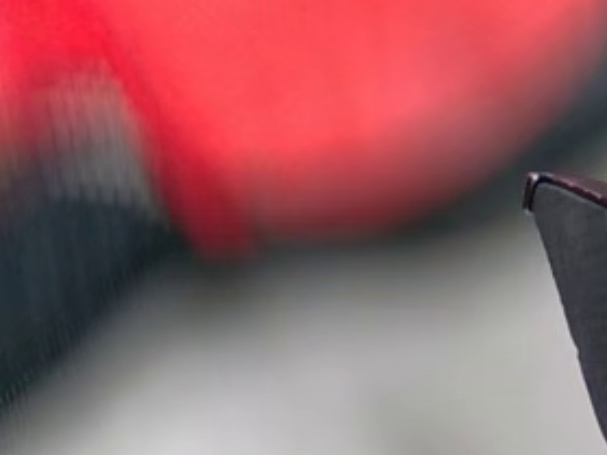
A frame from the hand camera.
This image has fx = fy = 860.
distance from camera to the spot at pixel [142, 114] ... 19.7cm
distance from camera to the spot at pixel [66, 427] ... 18.2cm
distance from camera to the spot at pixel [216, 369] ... 18.7cm
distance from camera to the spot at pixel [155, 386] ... 18.6cm
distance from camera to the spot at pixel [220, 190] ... 19.4cm
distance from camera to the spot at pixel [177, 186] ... 19.3cm
